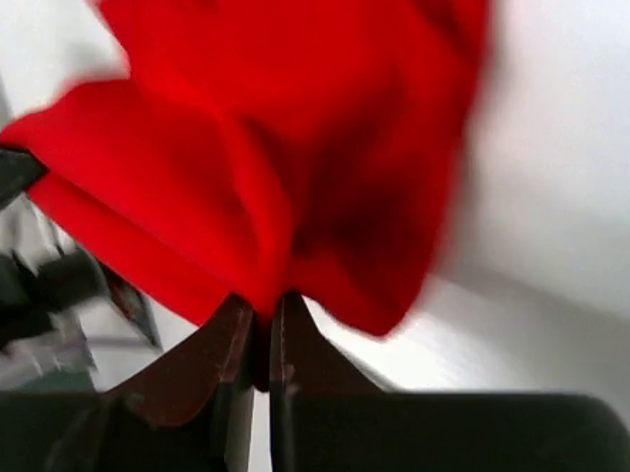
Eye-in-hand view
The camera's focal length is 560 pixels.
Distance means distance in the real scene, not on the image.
The direct distance between the spot at (21, 209) and the spot at (392, 163) works out to 699mm.
The scene depth at the spot at (190, 387) is 78mm.
From the camera's viewpoint, the closer of the spot at (392, 163) and the spot at (440, 40) is the spot at (440, 40).
The spot at (176, 50) and the spot at (541, 57) differ in depth, and the closer of them is the spot at (541, 57).
